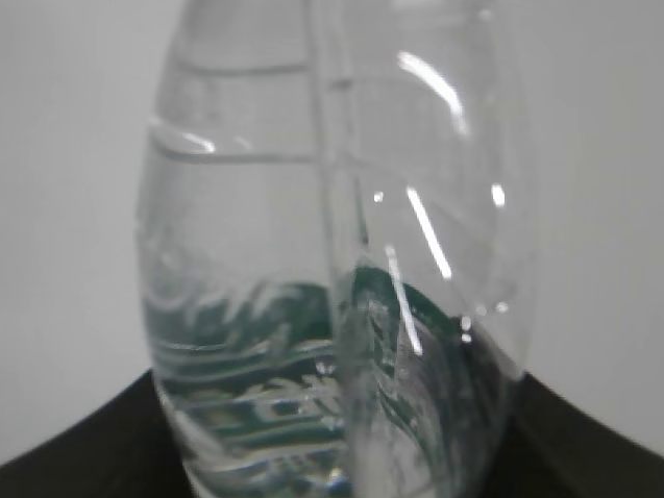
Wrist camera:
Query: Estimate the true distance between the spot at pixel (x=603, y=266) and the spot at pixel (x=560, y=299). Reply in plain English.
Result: Around 0.025 m, point to point.
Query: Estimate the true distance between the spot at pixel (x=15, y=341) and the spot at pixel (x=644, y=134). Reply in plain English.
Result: Around 0.350 m, point to point.
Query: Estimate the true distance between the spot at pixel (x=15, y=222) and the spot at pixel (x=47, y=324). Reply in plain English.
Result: Around 0.061 m, point to point.
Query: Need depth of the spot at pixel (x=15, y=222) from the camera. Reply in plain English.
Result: 0.294 m or so.
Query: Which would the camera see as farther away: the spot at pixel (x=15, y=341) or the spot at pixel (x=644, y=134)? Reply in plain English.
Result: Farther: the spot at pixel (x=15, y=341)
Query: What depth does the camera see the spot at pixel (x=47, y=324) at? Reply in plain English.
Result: Estimated at 0.300 m.
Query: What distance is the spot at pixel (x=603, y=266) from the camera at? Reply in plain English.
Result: About 0.244 m from the camera.
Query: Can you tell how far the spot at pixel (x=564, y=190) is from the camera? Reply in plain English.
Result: Its depth is about 0.252 m.
